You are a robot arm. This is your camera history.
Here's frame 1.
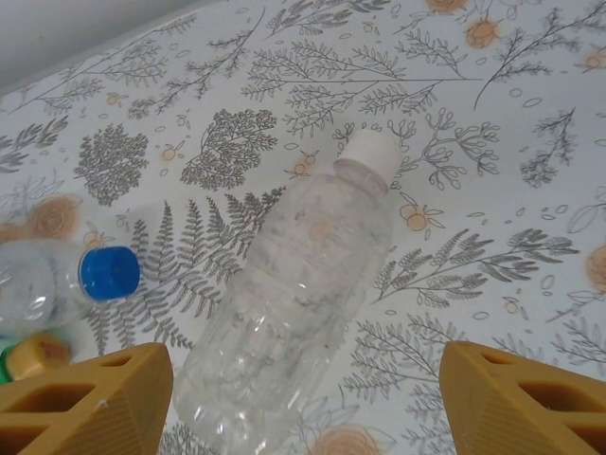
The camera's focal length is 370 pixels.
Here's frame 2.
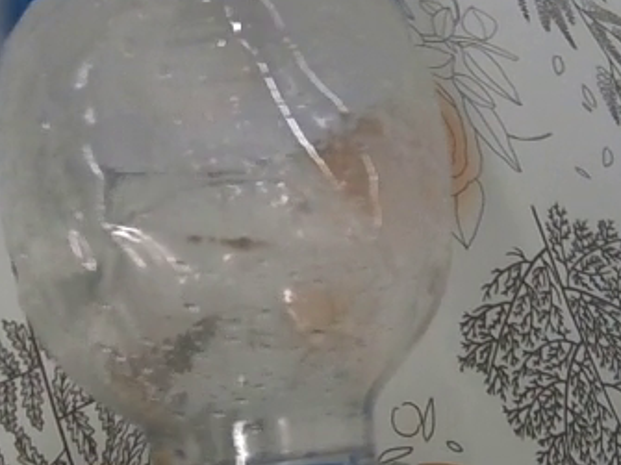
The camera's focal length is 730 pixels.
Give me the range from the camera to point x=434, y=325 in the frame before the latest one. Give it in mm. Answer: 203
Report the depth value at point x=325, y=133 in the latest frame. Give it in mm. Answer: 75
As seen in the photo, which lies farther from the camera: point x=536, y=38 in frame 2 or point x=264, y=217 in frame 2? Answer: point x=536, y=38 in frame 2
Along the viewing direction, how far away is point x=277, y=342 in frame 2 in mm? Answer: 72
